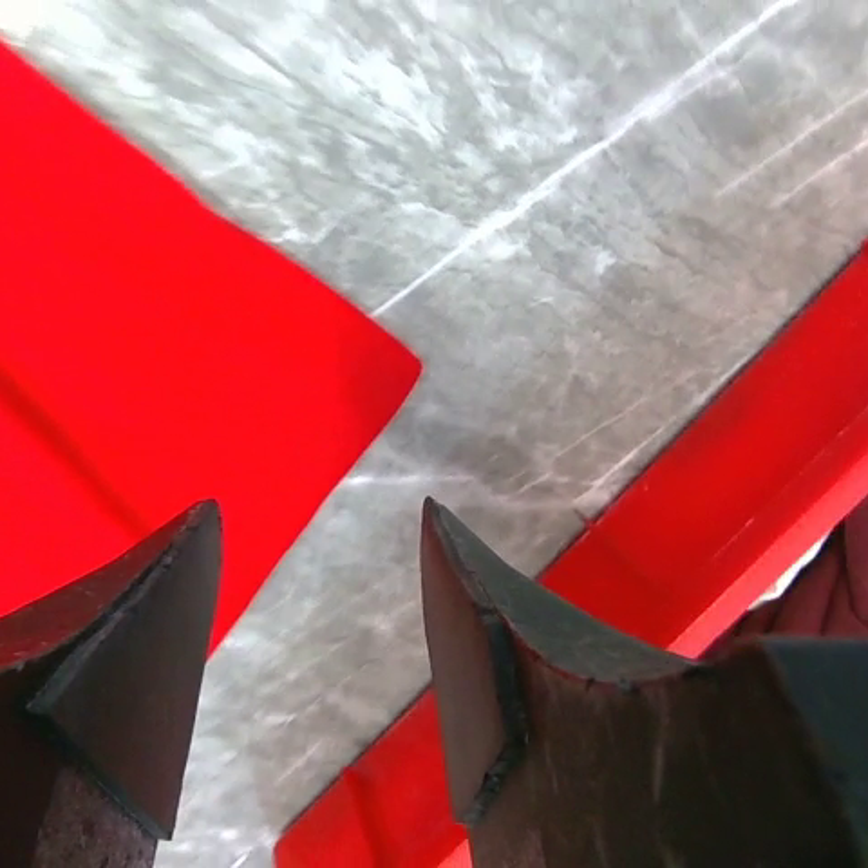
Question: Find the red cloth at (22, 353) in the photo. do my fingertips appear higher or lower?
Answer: In the photo, the fingertips appear lower than the red cloth at (22, 353).

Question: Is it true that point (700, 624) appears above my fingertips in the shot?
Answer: No.

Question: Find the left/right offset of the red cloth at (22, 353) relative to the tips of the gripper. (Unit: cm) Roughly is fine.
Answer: Should be 9 centimetres left.

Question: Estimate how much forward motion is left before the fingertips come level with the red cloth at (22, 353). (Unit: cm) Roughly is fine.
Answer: That'd be 7 centimetres.

